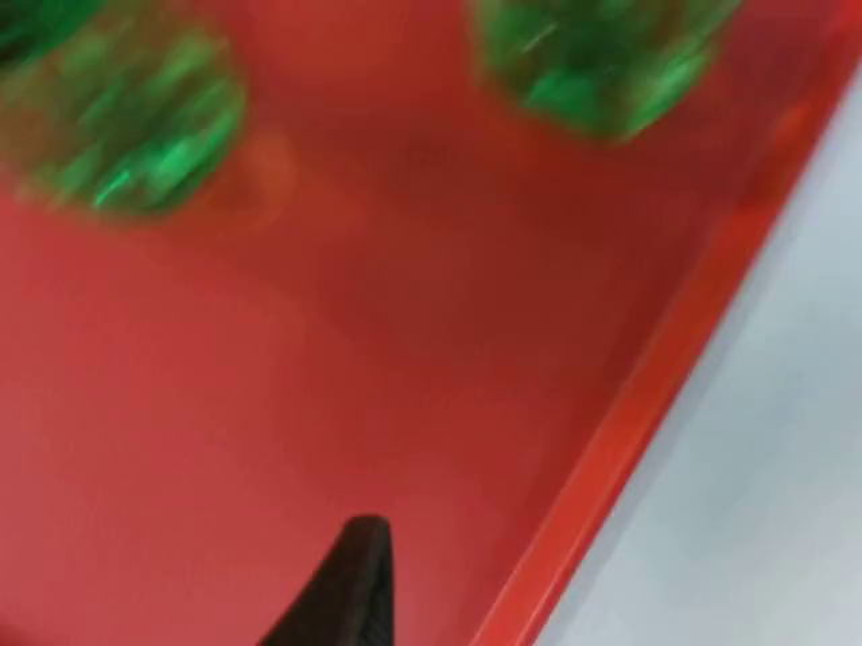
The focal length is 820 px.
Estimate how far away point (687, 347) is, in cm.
22.0
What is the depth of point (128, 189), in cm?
20.7
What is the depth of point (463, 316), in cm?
22.6
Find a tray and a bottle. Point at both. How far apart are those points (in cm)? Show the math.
Tray: at (453, 346), depth ≈ 22.5 cm
Bottle: at (600, 66), depth ≈ 21.3 cm
Gap across the image ≈ 8.1 cm
Depth gap = 22.5 - 21.3 = 1.2 cm
Total distance = √(gap across the image² + depth gap²) = √(8.1² + 1.2²) = 8.2 cm
